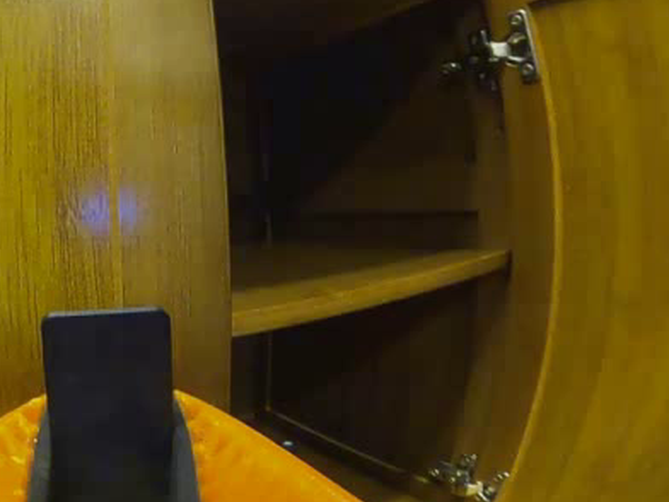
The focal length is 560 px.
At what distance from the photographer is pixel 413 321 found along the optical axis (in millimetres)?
486

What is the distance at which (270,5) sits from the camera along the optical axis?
0.38 metres

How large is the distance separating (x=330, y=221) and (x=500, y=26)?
26.7cm

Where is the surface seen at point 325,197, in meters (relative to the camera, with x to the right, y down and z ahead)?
(-0.009, -0.060, 0.546)

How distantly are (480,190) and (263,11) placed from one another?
0.23m

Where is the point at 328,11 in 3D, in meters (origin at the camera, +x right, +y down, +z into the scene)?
(0.007, -0.215, 0.409)

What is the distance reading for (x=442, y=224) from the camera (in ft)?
1.46

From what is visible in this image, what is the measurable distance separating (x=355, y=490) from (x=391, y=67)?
447 mm

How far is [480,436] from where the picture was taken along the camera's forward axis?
426 mm

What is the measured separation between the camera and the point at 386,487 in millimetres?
502

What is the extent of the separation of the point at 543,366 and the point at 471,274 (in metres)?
0.11

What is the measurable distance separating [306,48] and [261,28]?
0.09m

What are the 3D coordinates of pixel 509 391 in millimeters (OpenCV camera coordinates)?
(145, 125, 405)

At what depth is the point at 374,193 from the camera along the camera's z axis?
498mm

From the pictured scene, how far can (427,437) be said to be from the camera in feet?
1.56

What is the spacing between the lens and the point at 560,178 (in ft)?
1.19

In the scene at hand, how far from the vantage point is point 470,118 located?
408 millimetres

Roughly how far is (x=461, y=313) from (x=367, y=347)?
0.12 m
